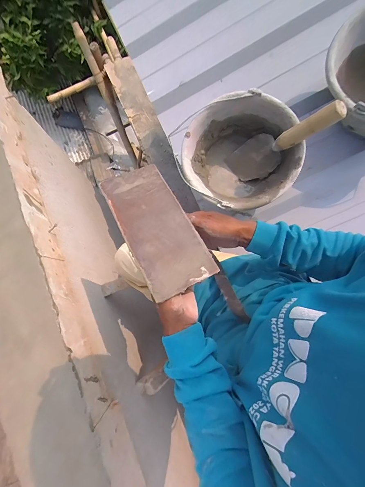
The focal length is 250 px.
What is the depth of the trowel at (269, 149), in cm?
53.6
